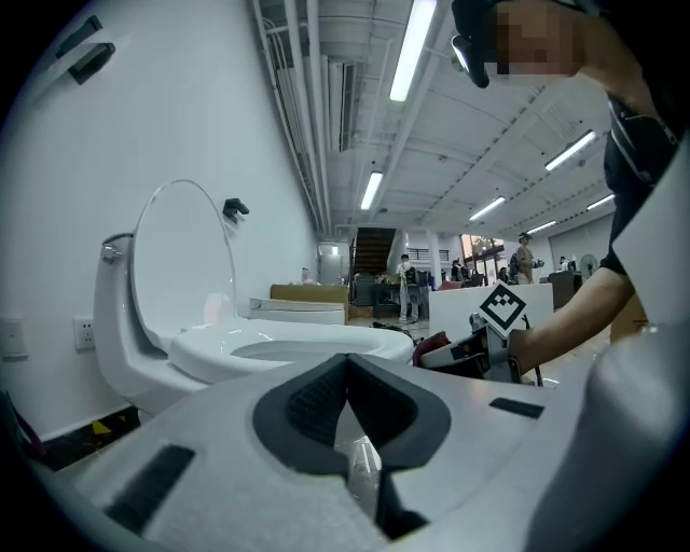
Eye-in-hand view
| the toilet near (215,334) distance from viewpoint | 0.26 m |
| the spot at pixel (373,247) or the spot at pixel (248,156) in front | The spot at pixel (248,156) |
| the spot at pixel (446,292) z distance from camera | 1.46 m |
| spatial distance the spot at pixel (254,251) to the toilet near (215,334) | 1.22 m |
| nearer to lens (the spot at pixel (275,354) / the spot at pixel (402,235)) | The spot at pixel (275,354) |
| range to the spot at pixel (485,222) | 3.94 m |
